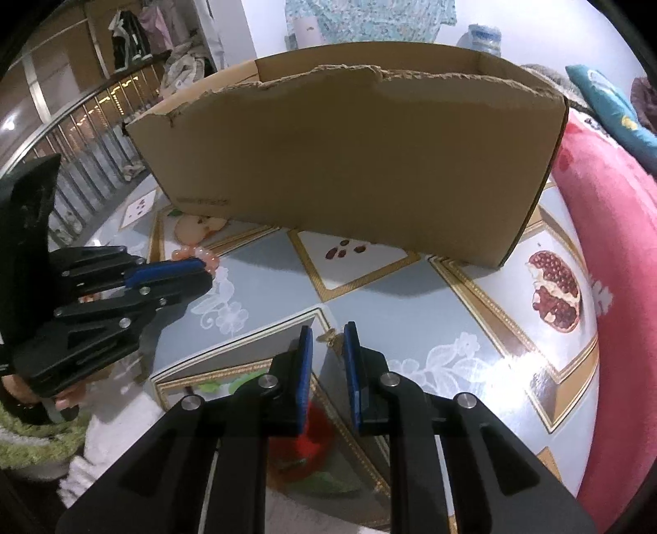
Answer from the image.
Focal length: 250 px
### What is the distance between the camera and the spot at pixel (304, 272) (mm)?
160 mm from the camera.

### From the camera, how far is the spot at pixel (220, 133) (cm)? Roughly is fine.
About 12 cm.

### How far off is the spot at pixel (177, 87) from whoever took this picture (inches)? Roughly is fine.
Roughly 49 in.

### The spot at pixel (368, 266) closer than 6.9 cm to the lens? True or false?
False.

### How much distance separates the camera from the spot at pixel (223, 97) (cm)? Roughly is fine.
About 10 cm.

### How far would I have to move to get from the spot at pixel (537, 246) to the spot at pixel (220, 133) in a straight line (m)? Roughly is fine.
I'd say 0.23 m.

